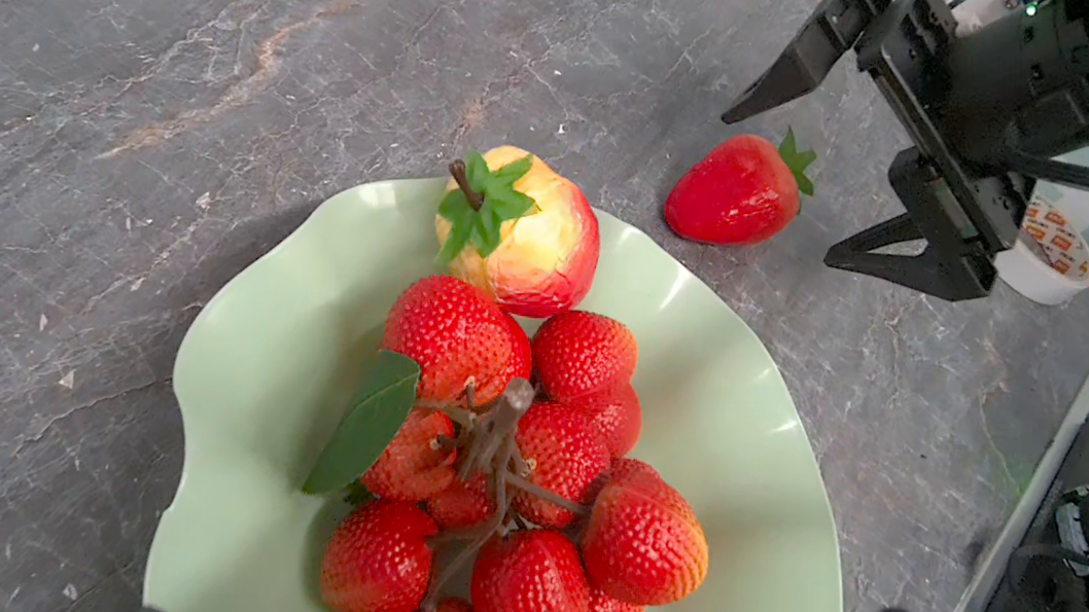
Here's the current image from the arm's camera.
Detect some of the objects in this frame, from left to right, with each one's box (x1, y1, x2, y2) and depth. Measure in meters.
1. red strawberry: [360, 409, 456, 502]; 0.225 m
2. red strawberry: [381, 276, 532, 403]; 0.206 m
3. red strawberry: [425, 473, 494, 530]; 0.233 m
4. red yellow apple: [436, 146, 600, 318]; 0.233 m
5. red strawberry: [516, 402, 610, 528]; 0.227 m
6. red strawberry: [532, 311, 638, 406]; 0.246 m
7. red strawberry: [581, 459, 709, 606]; 0.206 m
8. red strawberry: [589, 384, 642, 457]; 0.271 m
9. red strawberry: [665, 130, 816, 245]; 0.376 m

